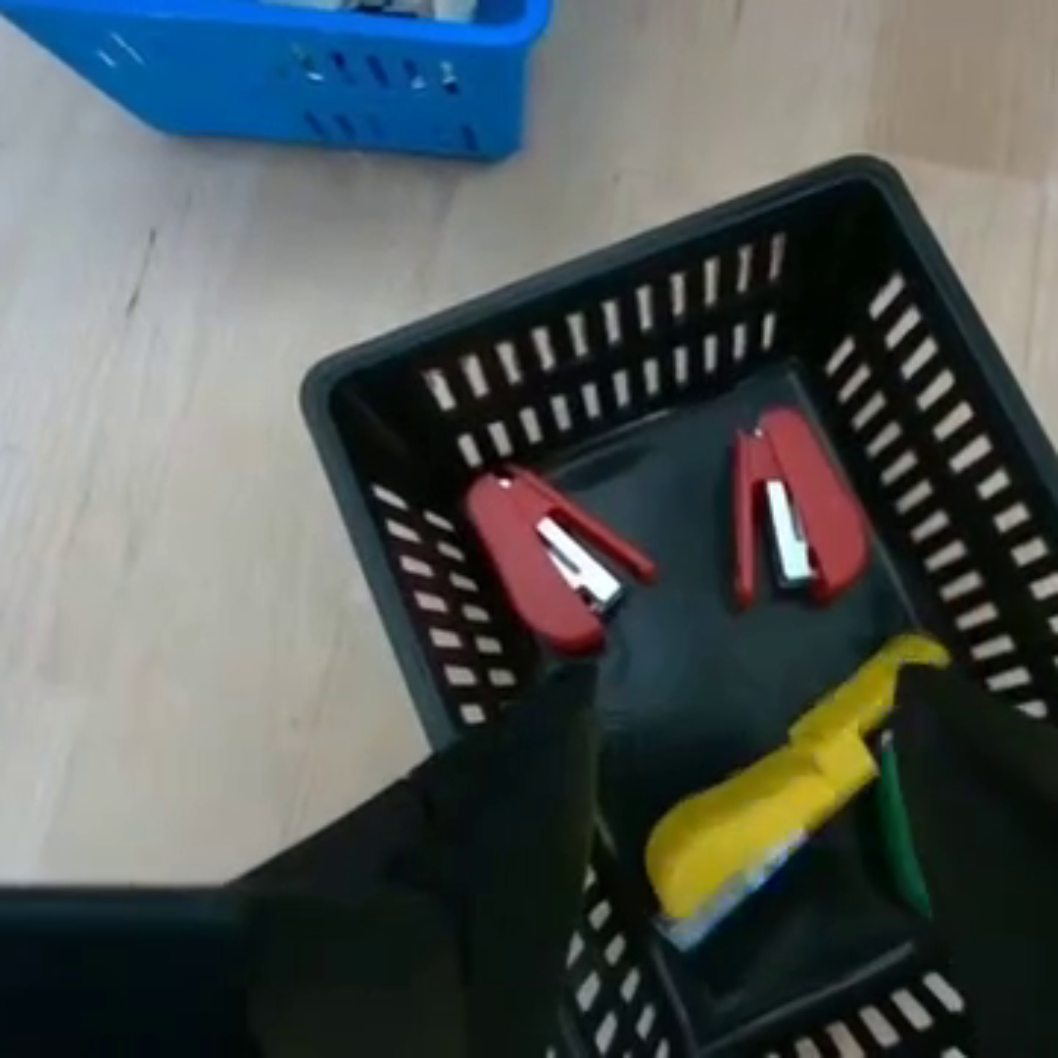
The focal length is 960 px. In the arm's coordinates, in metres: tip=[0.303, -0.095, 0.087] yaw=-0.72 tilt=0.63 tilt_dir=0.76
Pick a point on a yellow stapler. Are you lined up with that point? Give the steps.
Yellow stapler: pixel (771, 809)
Going straight down, the gripper lands at: (674, 754)
Gap right in the picture ≈ 0.018 m
Gap up in the picture ≈ -0.011 m
Picture right, in the arm's axes = (cos(yaw), sin(yaw)) = (cos(-0.72), sin(-0.72)) = (0.752, -0.659)
Picture up, in the arm's axes = (-sin(yaw), cos(yaw)) = (0.659, 0.752)
Move = gap right × picture right + gap up × picture up = 0.018 × (0.752, -0.659) + (-0.011) × (0.659, 0.752) = (0.006, -0.020) m
Goal = tip + move = (0.303, -0.095) + (0.006, -0.020) = (0.309, -0.115) m
Distance to move = √(0.006² + (-0.020)²) = 0.021 m
Lined up (within 0.02 m)? 0.021 ≥ 0.02, so no
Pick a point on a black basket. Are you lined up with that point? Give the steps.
Black basket: pixel (1000, 559)
Going straight down, the gripper lands at: (674, 754)
Gap right in the picture ≈ 0.060 m
Gap up in the picture ≈ 0.035 m
Picture right, in the arm's axes = (cos(yaw), sin(yaw)) = (cos(-0.72), sin(-0.72)) = (0.752, -0.659)
Picture up, in the arm's axes = (-sin(yaw), cos(yaw)) = (0.659, 0.752)
Move = gap right × picture right + gap up × picture up = 0.060 × (0.752, -0.659) + 0.035 × (0.659, 0.752) = (0.068, -0.013) m
Goal = tip + move = (0.303, -0.095) + (0.068, -0.013) = (0.371, -0.108) m
Distance to move = √(0.068² + (-0.013)²) = 0.069 m
Lined up (within 0.02 m)? 0.069 ≥ 0.02, so no
